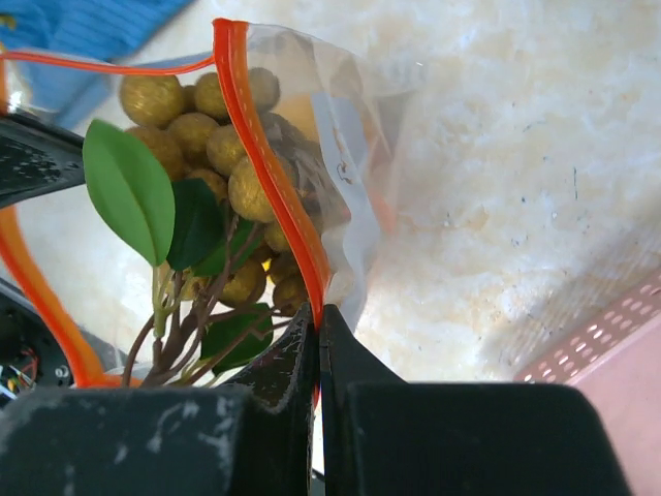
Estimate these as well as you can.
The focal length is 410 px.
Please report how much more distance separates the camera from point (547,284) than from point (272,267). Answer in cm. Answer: Estimated 12.9 cm.
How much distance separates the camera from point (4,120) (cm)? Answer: 14.1 cm, roughly.
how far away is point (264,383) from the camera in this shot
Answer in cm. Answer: I'd say 7.5 cm.
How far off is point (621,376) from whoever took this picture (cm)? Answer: It's about 30.9 cm away.
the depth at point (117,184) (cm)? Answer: It's 13.1 cm away.
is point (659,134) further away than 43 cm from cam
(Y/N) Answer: N
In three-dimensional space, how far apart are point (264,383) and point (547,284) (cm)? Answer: I'd say 30.9 cm.
